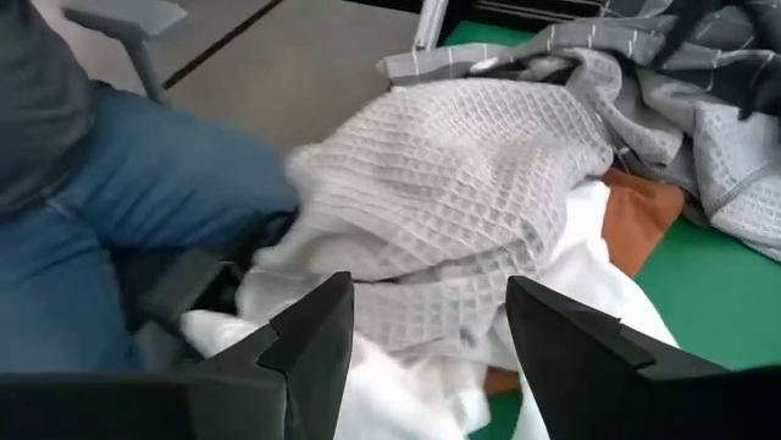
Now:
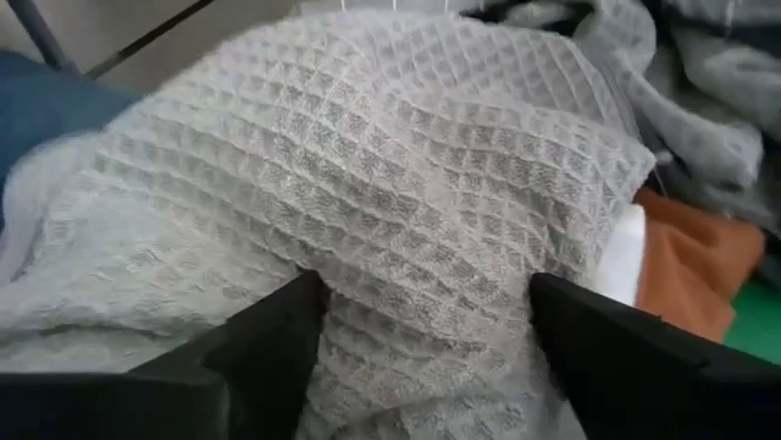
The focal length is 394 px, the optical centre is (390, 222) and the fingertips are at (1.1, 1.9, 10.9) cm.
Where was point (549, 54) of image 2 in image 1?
[554, 97]
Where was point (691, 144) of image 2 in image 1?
[638, 143]
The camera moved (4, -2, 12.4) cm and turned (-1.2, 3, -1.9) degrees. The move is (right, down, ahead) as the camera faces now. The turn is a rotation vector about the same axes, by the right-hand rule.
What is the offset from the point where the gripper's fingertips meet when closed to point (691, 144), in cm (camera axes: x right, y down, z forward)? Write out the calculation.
In image 1: (638, 143)
Lens distortion: small
Without the rotation = (638, 143) rotated by (1.2, -3, 1.9) degrees = (614, 145)
Parallax in x = 614 − 691 = -77 px
Pixels from centre = 614 − 390 = 224 px
Depth = (focal length × move right − pixels from centre × move ahead) / parallax = (394 × 4 − 224 × 12.4) / (-77) = (1576 − 2777.6) / (-77) = -1201.6 / (-77) = 15.6 cm
Right of the camera ≈ 12.1 cm
Down from the camera ≈ -3.1 cm
From the fingertips = (right, down, depth) − fingertips = (12.1, -3.1, 15.6) − (1.1, 1.9, 10.9) = (11.0, -5.0, 4.7) cm
Between the fingers? no
